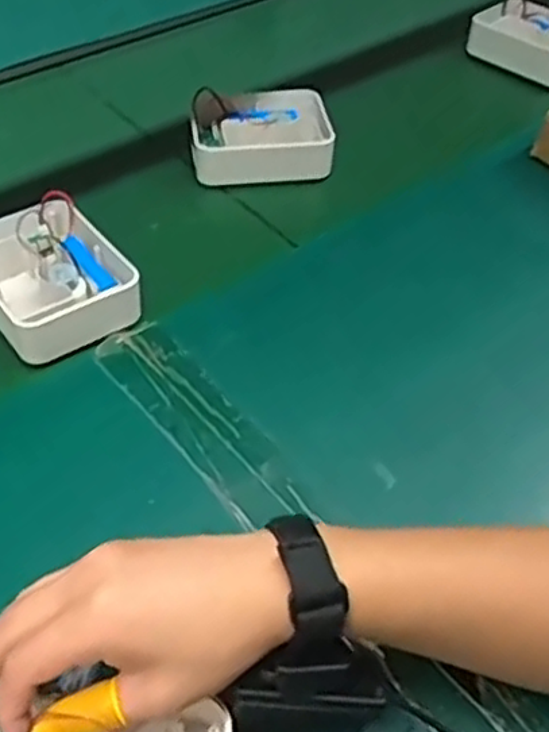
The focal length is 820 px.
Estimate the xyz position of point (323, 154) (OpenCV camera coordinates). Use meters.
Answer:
(0.043, -0.191, 0.739)

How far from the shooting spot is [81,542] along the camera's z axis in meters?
0.491

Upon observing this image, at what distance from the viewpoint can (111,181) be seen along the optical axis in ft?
2.420

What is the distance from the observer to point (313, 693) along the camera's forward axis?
1.261 ft

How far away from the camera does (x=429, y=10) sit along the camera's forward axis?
1.323 meters

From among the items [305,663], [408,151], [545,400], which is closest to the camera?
[305,663]

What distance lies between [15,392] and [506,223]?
0.434m

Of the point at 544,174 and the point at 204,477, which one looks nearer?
the point at 204,477

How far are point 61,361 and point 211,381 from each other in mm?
107

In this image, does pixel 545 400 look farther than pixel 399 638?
Yes

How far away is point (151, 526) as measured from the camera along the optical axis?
19.69 inches

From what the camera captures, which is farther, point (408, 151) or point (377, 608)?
point (408, 151)

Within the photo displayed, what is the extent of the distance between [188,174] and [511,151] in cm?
31.4

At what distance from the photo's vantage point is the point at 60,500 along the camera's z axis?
0.505 metres

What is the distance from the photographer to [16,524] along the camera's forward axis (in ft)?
1.619

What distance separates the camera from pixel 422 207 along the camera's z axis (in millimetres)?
731

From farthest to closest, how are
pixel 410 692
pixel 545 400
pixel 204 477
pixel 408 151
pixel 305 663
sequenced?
pixel 408 151 > pixel 545 400 > pixel 204 477 > pixel 410 692 > pixel 305 663

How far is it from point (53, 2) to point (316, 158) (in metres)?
0.677

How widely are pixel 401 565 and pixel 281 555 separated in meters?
0.067

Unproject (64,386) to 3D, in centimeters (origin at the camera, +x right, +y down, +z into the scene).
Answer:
(-14.4, 1.4, 56.0)

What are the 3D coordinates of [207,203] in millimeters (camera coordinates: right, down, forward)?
(-60, -145, 725)

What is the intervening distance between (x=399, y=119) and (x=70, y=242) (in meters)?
0.339

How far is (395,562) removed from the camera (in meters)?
0.399
